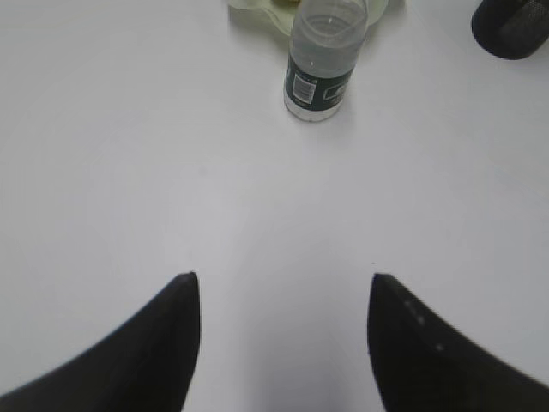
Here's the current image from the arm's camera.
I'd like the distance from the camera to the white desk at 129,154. 399 mm
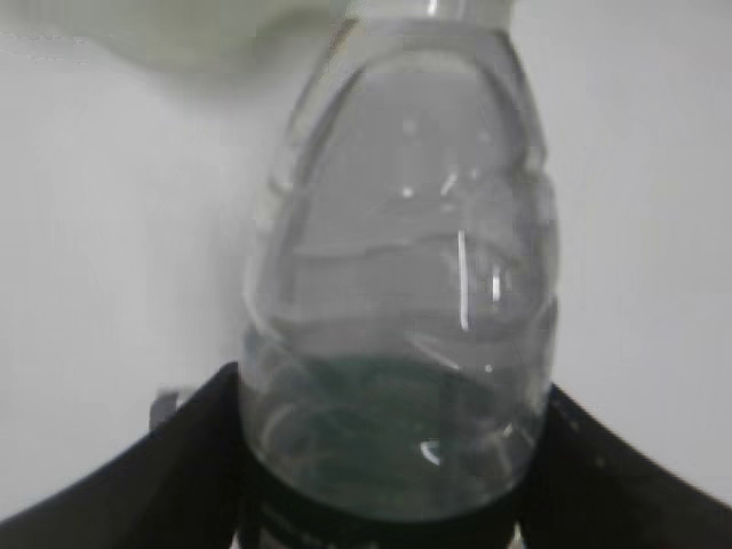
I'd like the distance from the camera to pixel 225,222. 234 mm
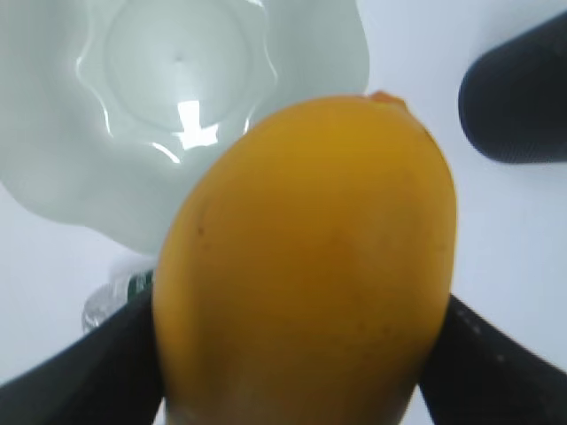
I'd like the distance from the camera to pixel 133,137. 270 mm
